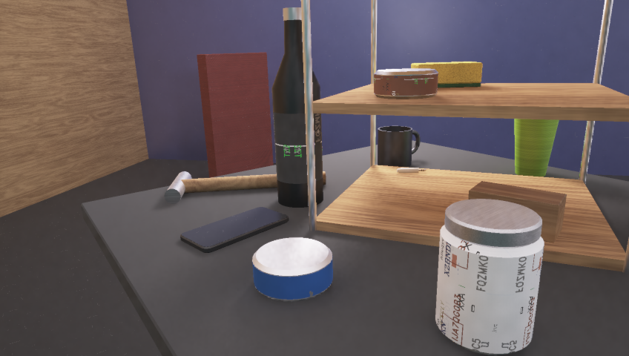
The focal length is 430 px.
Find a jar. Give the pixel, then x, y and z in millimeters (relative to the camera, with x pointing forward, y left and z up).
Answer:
(489, 275), at (325, -131, -73)

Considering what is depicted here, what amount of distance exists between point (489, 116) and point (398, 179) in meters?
0.309

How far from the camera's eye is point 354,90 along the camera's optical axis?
2.327 feet

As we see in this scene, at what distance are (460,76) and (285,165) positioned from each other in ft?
1.031

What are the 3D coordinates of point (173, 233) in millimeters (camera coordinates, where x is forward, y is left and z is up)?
(608, 197, -78)

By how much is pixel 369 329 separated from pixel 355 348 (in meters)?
0.029

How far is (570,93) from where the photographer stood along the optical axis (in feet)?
1.874

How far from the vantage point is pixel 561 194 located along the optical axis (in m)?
0.531

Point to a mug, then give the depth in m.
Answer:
[396,145], 0.888 m

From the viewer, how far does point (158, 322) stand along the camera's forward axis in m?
0.405

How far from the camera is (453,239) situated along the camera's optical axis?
34.3 centimetres

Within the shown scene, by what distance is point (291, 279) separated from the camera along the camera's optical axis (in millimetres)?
421

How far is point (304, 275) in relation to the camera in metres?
0.423

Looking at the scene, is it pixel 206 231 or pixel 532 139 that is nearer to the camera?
pixel 206 231

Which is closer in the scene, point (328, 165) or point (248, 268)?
point (248, 268)

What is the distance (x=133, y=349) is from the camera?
1456 millimetres

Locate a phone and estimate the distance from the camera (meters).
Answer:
[233,229], 0.594 meters

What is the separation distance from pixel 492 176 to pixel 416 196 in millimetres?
190

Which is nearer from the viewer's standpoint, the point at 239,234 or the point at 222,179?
the point at 239,234

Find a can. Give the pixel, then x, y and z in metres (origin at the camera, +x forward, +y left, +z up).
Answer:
(292, 269), at (0.424, 0.021, -0.090)

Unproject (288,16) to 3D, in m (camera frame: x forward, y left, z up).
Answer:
(0.635, 0.039, 0.236)
